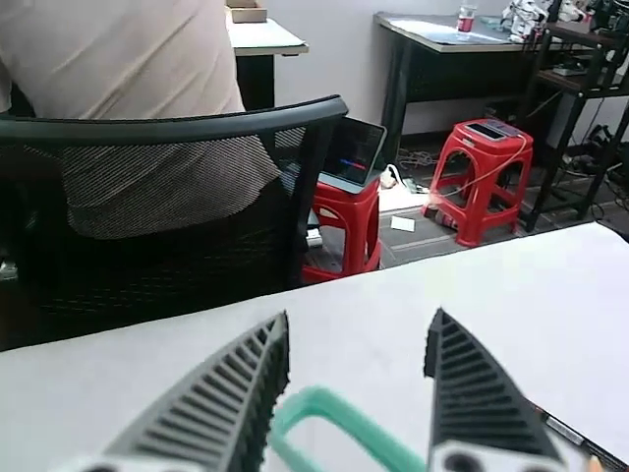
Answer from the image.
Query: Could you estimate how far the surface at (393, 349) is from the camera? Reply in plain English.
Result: Maybe 43.8 centimetres.
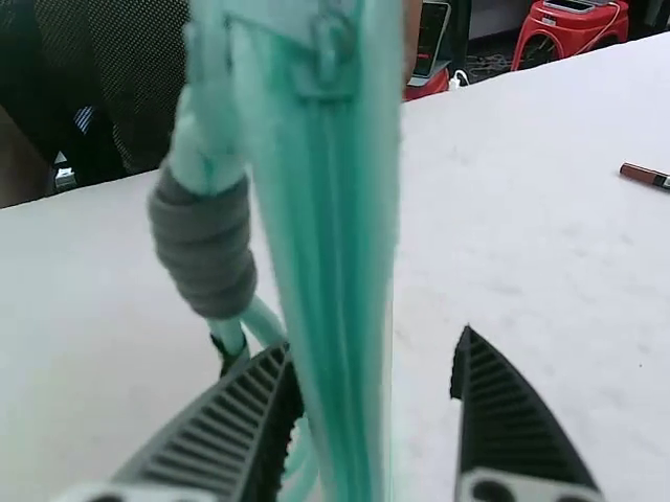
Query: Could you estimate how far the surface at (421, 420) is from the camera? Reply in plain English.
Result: Maybe 23.6 centimetres.
